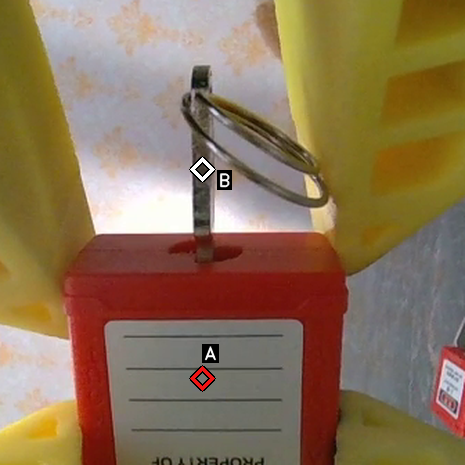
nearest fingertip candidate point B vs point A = Point A
